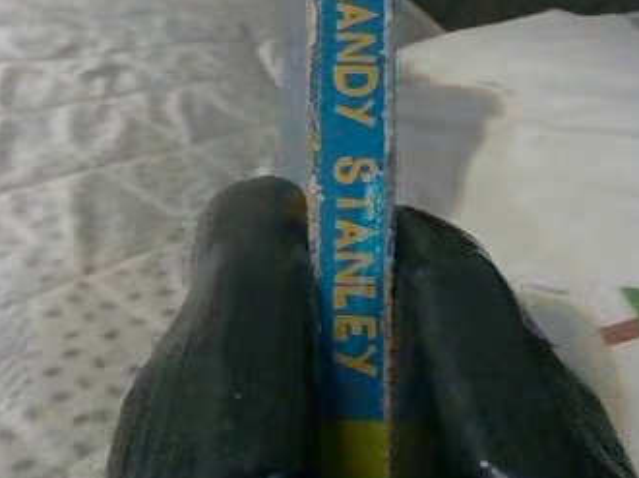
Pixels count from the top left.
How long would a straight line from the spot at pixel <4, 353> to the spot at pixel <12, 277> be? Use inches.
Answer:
2.4in
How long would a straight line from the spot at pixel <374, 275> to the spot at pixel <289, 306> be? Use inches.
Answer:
0.4in
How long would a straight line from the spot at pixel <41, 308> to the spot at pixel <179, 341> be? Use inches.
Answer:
14.2in
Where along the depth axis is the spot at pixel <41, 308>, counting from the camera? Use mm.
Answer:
405mm
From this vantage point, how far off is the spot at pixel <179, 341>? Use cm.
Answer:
7.0cm
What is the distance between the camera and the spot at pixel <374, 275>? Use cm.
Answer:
7.6cm
